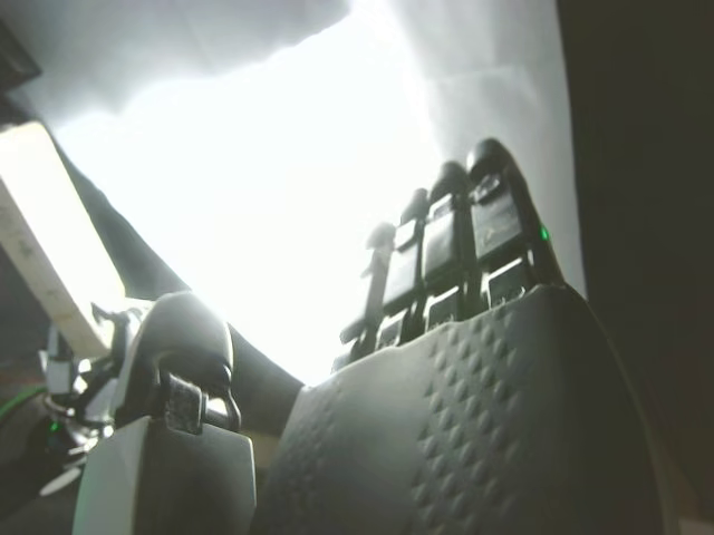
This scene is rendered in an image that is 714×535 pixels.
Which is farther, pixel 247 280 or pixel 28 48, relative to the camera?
pixel 247 280

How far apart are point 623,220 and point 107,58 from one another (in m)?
0.556

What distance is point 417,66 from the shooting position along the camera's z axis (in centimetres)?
27.6

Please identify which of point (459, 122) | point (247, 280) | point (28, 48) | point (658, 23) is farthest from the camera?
point (247, 280)

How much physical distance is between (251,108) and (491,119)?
26.0 cm

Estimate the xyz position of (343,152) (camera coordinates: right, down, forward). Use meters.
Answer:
(-0.041, -0.141, 0.390)

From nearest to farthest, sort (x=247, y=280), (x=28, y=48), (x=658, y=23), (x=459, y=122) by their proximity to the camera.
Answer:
(x=658, y=23)
(x=459, y=122)
(x=28, y=48)
(x=247, y=280)

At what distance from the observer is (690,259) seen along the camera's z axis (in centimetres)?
30.5

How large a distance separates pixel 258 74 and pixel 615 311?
43.2 centimetres

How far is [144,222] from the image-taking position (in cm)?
60.6

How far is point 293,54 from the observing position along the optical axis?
336 mm

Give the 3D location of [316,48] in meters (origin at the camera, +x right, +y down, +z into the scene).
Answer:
(-0.058, -0.209, 0.325)

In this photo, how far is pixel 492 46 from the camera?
0.233 metres

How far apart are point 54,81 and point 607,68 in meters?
0.610

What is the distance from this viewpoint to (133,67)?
40.6 centimetres

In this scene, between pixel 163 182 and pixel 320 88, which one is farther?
pixel 163 182

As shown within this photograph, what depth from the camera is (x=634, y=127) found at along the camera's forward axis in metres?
0.245

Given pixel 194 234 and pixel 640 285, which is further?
pixel 194 234

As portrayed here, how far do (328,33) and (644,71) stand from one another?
0.241m

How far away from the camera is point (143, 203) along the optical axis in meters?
0.568

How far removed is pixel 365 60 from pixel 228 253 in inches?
15.54

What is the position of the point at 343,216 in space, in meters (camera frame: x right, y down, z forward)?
(-0.048, -0.084, 0.454)

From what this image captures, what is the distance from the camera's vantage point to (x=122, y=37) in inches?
15.17
